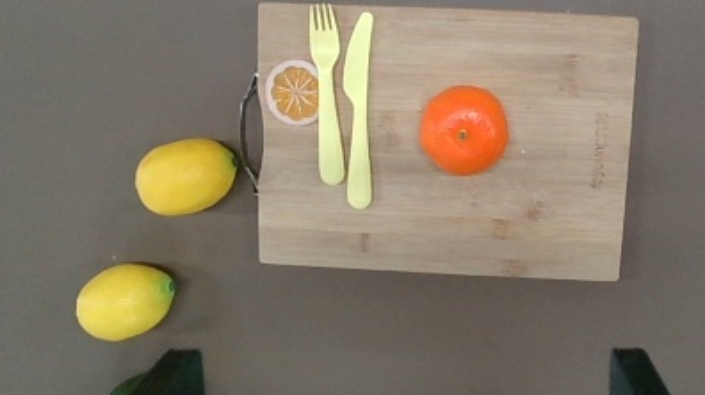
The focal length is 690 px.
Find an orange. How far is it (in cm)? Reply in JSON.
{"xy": [465, 132], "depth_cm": 55.0}
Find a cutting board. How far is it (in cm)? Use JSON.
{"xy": [543, 212], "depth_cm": 61.7}
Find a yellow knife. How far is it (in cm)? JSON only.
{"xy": [362, 34], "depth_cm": 59.7}
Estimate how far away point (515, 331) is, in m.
0.643
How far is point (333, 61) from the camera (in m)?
0.599
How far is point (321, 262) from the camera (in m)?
0.631
